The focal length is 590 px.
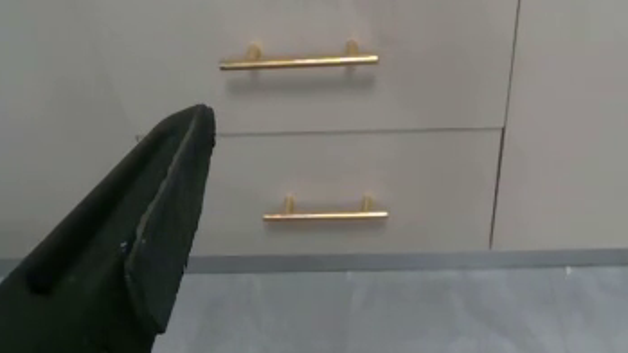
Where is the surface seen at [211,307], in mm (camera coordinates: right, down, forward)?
(-143, 186, 891)

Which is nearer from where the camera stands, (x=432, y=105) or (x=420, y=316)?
(x=432, y=105)

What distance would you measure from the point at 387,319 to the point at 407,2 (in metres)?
0.482

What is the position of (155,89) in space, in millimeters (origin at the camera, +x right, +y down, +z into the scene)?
(-157, -89, 618)

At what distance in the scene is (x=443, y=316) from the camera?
823 mm

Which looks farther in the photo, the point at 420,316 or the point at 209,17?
the point at 420,316

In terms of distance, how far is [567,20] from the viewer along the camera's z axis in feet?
1.653

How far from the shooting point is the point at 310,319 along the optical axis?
854 millimetres

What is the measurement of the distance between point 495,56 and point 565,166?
0.605ft

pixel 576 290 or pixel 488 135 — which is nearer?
pixel 488 135

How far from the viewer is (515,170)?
65.3 centimetres

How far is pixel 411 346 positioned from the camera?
806 mm

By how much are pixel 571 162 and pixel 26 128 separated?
1.981 ft

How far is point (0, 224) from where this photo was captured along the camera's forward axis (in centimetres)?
82.8

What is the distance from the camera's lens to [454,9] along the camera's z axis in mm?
509

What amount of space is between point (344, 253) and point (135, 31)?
395 mm

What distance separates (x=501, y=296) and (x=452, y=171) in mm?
263

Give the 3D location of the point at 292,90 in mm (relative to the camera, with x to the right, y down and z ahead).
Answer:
(-20, -87, 600)

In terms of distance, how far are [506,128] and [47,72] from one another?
47.1 centimetres

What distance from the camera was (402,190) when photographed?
696 millimetres

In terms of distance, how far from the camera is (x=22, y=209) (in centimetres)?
80.0
